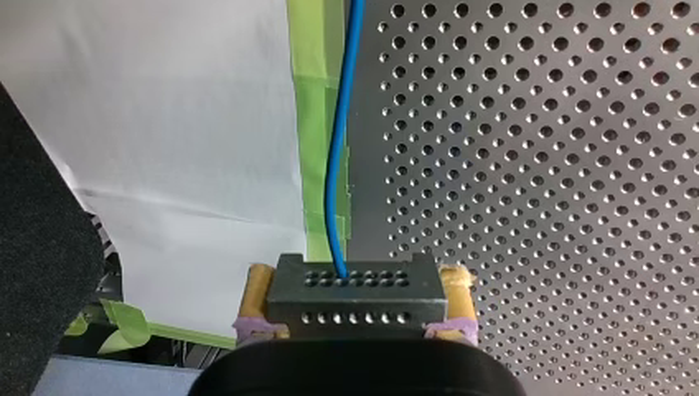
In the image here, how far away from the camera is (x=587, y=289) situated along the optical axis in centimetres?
41.6

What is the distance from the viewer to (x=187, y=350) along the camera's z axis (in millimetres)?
673

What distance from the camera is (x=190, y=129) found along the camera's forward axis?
439mm

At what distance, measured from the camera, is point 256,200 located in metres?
0.461

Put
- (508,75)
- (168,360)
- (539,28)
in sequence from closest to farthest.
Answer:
(539,28)
(508,75)
(168,360)

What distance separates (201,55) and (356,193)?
16.4 cm

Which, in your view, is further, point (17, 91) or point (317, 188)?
point (17, 91)

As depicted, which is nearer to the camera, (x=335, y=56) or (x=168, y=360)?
(x=335, y=56)

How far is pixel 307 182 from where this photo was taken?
42.6 cm

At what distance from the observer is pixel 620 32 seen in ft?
0.962

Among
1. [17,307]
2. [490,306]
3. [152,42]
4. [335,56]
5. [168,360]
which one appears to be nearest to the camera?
[335,56]

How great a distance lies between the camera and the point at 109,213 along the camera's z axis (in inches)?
22.38

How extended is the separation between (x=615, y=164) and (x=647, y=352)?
201mm

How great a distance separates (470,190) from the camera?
0.387 m

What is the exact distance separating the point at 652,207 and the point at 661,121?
6.6cm

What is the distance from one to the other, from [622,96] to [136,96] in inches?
15.00

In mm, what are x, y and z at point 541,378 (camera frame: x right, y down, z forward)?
(191, 167, 500)

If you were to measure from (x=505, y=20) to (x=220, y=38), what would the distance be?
0.203 meters

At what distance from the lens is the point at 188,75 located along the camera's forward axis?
40.1 cm

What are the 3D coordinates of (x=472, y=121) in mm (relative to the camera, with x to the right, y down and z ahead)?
(86, -64, 352)

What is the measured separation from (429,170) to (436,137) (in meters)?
0.034

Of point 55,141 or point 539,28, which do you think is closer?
point 539,28

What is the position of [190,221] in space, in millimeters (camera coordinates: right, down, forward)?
(-168, 10, 517)
